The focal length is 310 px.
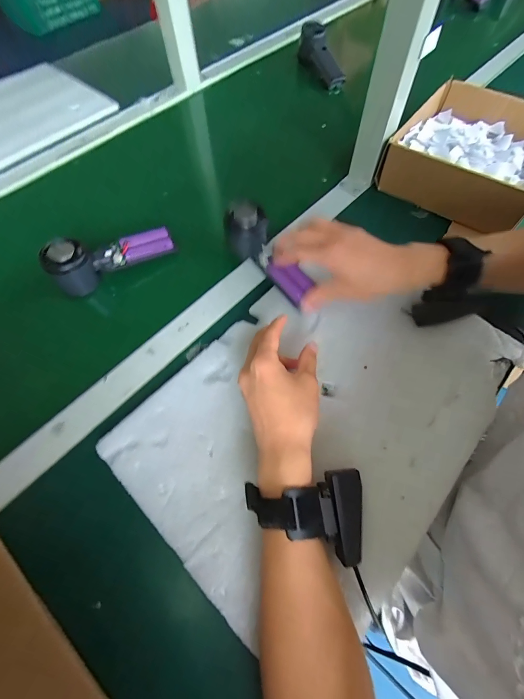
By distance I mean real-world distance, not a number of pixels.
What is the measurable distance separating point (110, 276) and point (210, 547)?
0.360m

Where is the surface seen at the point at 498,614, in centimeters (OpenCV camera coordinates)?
(16.2, 18.1, 21.4)

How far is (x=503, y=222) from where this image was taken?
1.368 feet

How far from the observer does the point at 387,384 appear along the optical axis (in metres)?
0.345

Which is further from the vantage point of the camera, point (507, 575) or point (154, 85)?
point (154, 85)

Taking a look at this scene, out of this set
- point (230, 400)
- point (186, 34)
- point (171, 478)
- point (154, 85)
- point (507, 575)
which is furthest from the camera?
point (154, 85)

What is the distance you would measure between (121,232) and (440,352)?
0.789 m

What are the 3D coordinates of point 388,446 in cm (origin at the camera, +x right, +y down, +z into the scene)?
(12.8, 9.8, 31.6)

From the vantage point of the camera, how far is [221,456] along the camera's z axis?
0.312m

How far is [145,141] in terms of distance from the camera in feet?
2.238

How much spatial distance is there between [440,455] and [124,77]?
121.8cm

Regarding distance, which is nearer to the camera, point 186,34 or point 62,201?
point 186,34

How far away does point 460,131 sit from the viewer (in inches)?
18.46

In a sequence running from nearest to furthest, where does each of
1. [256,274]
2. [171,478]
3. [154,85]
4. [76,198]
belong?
1. [171,478]
2. [256,274]
3. [76,198]
4. [154,85]

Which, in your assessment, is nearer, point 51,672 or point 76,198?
point 51,672

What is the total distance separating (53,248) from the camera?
37.6cm

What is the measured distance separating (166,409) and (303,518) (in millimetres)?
177

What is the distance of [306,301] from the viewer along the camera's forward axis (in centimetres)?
37.0

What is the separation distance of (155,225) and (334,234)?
1.989ft

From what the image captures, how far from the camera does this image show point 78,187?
704 millimetres

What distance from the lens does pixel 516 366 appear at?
0.356 meters

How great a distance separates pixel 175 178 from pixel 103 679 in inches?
33.60

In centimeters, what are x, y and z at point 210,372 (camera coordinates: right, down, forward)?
(-5.8, 2.6, 35.4)
